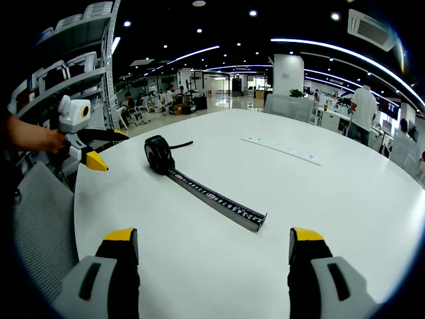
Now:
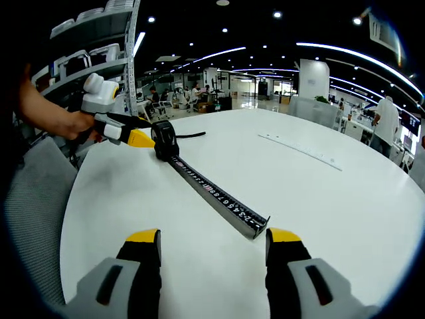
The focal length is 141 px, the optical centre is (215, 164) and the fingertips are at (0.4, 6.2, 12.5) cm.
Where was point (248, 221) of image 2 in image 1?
[251, 219]
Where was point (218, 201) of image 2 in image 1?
[223, 206]
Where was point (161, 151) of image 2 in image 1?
[158, 165]
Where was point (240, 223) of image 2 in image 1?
[245, 221]
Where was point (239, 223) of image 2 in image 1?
[244, 221]
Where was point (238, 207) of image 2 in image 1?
[240, 208]
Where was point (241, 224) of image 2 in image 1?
[245, 222]
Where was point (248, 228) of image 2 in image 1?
[251, 224]
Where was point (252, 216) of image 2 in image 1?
[252, 214]
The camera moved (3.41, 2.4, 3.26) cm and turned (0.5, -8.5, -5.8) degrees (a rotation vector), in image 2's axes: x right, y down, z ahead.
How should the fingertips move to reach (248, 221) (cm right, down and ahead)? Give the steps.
Same point in image 1: (251, 219)
Lens distortion: small
Corrected for the turn = (251, 219) rotated by (-0.5, 8.5, 5.8) degrees = (268, 228)
Disparity in x = 268 − 248 = 20 px
Pixels from centre = 268 − 215 = 53 px
Depth = (focal length × move right − pixels from centre × move ahead) / disparity = (141 × 3.41 − 53 × 3.26) / 20 = (480.81 − 172.78) / 20 = 308.03 / 20 = 15.4 cm
Right of the camera ≈ 4.0 cm
Down from the camera ≈ 6.8 cm
From the fingertips = (right, down, depth) − fingertips = (4.0, 6.8, 15.4) − (0.4, 6.2, 12.5) = (3.6, 0.6, 2.9) cm
Is that point where the fingertips would close? no
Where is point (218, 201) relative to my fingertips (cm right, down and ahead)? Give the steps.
Same point in image 1: (223, 206)
Lens distortion: small
Corrected for the turn = (223, 206) rotated by (-0.5, 8.5, 5.8) degrees = (240, 210)
Disparity in x = 240 − 218 = 22 px
Pixels from centre = 240 − 215 = 25 px
Depth = (focal length × move right − pixels from centre × move ahead) / disparity = (141 × 3.41 − 25 × 3.26) / 22 = (480.81 − 81.5) / 22 = 399.31 / 22 = 18.2 cm
Right of the camera = (x − centre x) × depth / focal length = (218 − 215) × 18.2 / 141 = 0.4 cm
Down from the camera = (y − centre y) × depth / focal length = (201 − 164) × 18.2 / 141 = 4.8 cm
From the fingertips = (right, down, depth) − fingertips = (0.4, 4.8, 18.2) − (0.4, 6.2, 12.5) = (0.0, -1.4, 5.7) cm
Is that point where the fingertips would close? no
